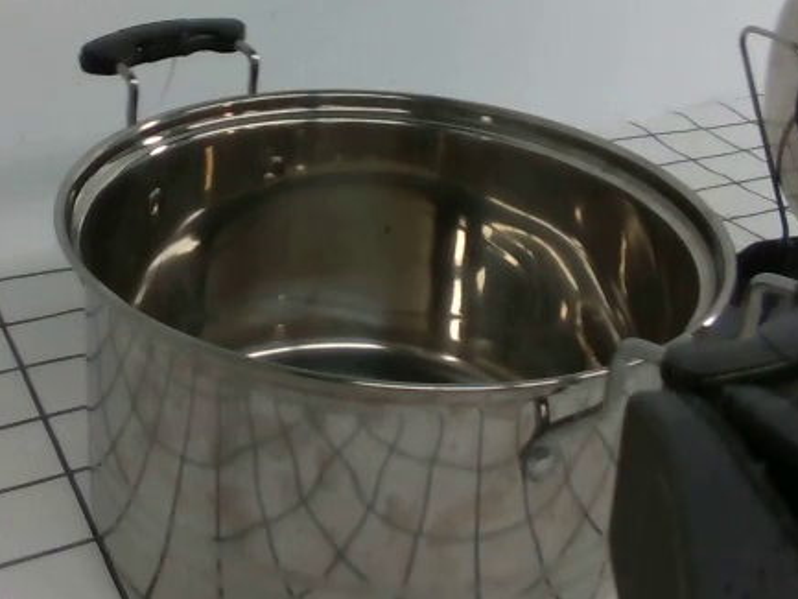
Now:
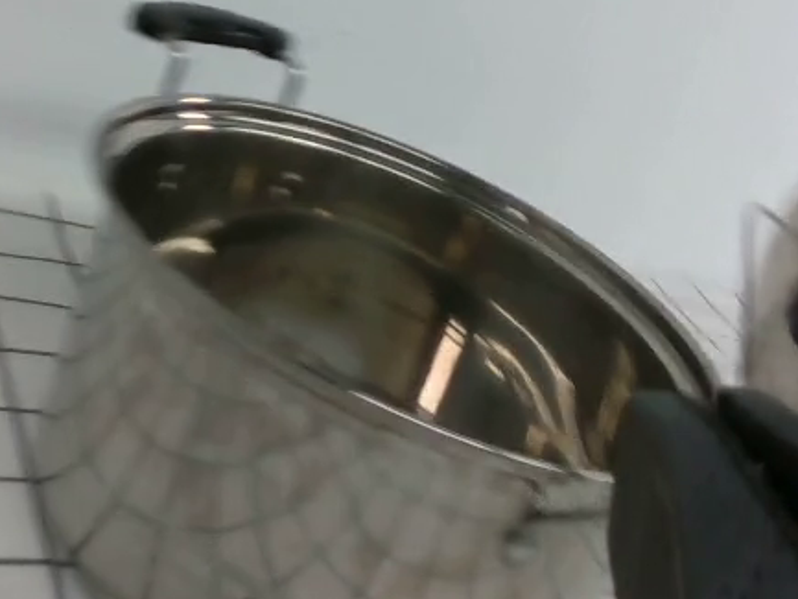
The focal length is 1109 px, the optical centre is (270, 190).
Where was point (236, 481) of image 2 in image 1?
[260, 493]
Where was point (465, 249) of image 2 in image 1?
[452, 172]
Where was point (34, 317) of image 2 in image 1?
[73, 373]
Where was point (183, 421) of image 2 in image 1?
[191, 451]
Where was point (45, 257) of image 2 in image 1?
[72, 308]
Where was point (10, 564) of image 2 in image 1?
out of view
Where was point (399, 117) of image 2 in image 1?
[374, 51]
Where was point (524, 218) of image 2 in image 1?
[498, 122]
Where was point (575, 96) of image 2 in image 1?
out of view
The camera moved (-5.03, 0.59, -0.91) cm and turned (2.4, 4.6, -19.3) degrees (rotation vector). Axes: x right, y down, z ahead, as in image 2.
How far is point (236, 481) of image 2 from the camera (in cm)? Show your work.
In image 1: (260, 493)
Lens distortion: small
With the camera's turn undone = (260, 493) rotated by (-2.4, -4.6, 19.3) degrees = (62, 509)
Shift in x = 62 - 236 = -174 px
Pixels from centre = 62 - 270 = -208 px
Depth = (focal length * move right - pixels from centre * move ahead) / shift = (1109 * (-5.03) - (-208) * (-0.91)) / (-174) = (-5578.27 - 189.28) / (-174) = -5767.55 / (-174) = 33.1 cm
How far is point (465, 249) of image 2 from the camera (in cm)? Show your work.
In image 1: (452, 172)
Lens distortion: small
With the camera's turn undone = (452, 172) rotated by (-2.4, -4.6, 19.3) degrees = (351, 263)
Shift in x = 351 - 465 = -114 px
Pixels from centre = 351 - 270 = 81 px
Depth = (focal length * move right - pixels from centre * move ahead) / shift = (1109 * (-5.03) - 81 * (-0.91)) / (-114) = (-5578.27 - (-73.71)) / (-114) = -5504.56 / (-114) = 48.3 cm
